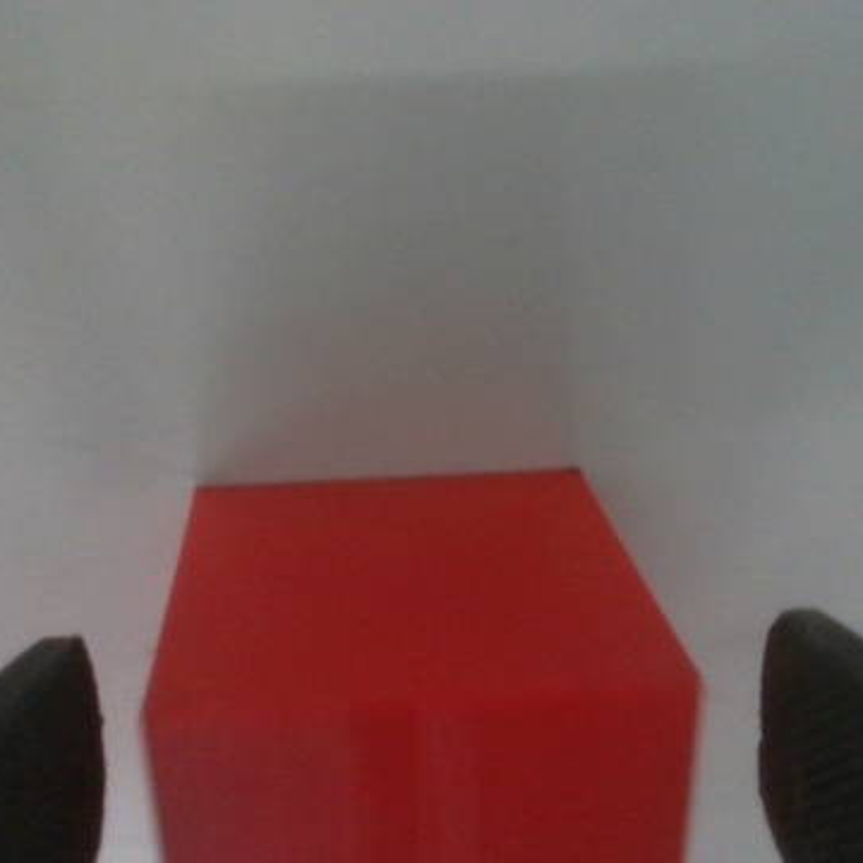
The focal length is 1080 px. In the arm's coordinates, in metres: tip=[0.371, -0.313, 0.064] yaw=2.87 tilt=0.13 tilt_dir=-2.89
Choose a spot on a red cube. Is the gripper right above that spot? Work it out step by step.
Red cube: at (425, 686)
Going straight down, the gripper lands at: (453, 697)
Error right in the picture ≈ -0.004 m
Error up in the picture ≈ 0.008 m
Picture right, in the arm's axes = (cos(yaw), sin(yaw)) = (cos(2.87), sin(2.87)) = (-0.963, 0.268)
Picture up, in the arm's axes = (-sin(yaw), cos(yaw)) = (-0.268, -0.963)
Move = error right × picture right + error up × picture up = -0.004 × (-0.963, 0.268) + 0.008 × (-0.268, -0.963) = (0.002, -0.009) m
New position = tip + move = (0.371, -0.313) + (0.002, -0.009) = (0.373, -0.322) m
Length of the move = √(0.002² + (-0.009)²) = 0.009 m
Lined up (within 0.02 m)? 0.009 < 0.02, so yes
